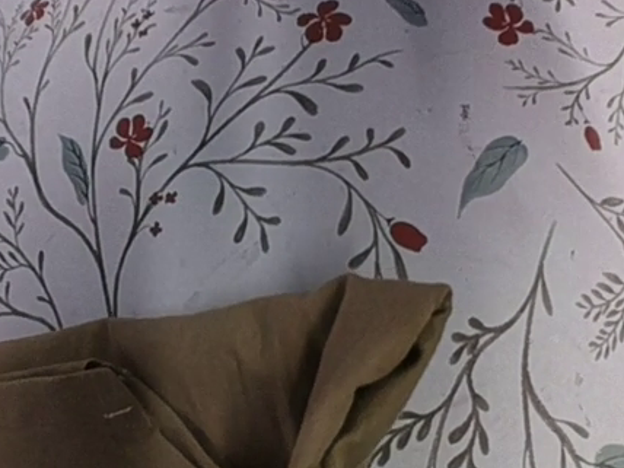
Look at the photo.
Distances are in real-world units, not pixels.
Can you measure the point at (252, 24) to the point at (245, 416)? No need to be exact. Write numbers in words.
Answer:
twelve centimetres
The point at (83, 82) is how far from the point at (59, 419)? No need to be exact. Write numbers in words.
Answer:
eleven centimetres
For this image, determine the depth of the point at (127, 384). No need to be exact. Write numbers in words.
Answer:
twelve centimetres
How much more distant than the point at (245, 416) is the point at (252, 24)? No need to be exact. Write numbers in words.
Answer:
five centimetres
What distance is there between the point at (261, 350) and the point at (127, 384)? No need to be exact. Write numbers in words.
Answer:
four centimetres
How far off is the point at (83, 82) from whoever took this picture? No need to be exact. Write numbers in words.
Answer:
sixteen centimetres
Is it the point at (500, 124) or the point at (59, 419) that's closer to the camera?
Answer:
the point at (59, 419)
